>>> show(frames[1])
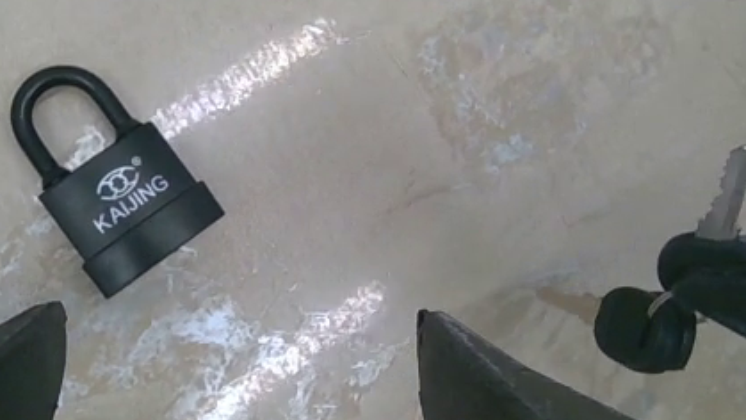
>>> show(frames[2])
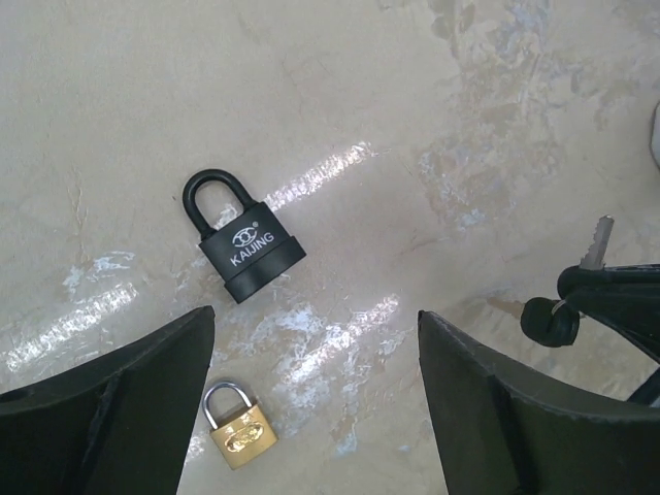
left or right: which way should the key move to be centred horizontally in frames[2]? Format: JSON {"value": "left"}
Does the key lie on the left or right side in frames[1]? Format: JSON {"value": "right"}
